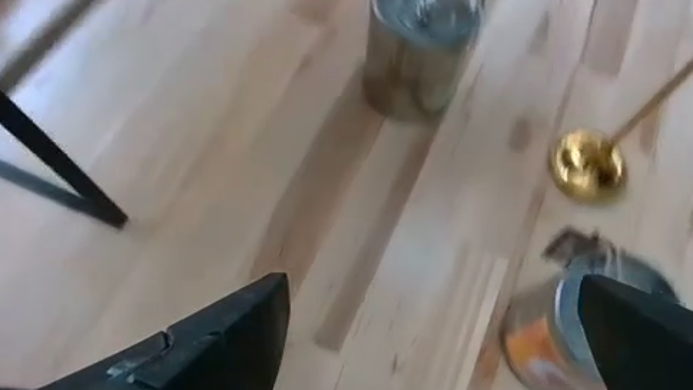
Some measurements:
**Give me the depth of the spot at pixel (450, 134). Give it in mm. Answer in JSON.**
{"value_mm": 388}

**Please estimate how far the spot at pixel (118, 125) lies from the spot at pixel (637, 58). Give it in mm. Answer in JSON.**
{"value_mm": 472}

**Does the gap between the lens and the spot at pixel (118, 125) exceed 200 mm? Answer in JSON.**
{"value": true}

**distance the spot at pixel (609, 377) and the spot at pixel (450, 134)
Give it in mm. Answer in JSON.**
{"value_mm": 315}

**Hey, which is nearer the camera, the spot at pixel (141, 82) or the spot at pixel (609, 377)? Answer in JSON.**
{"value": "spot at pixel (609, 377)"}

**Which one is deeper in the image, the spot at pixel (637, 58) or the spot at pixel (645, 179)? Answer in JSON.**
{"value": "spot at pixel (637, 58)"}

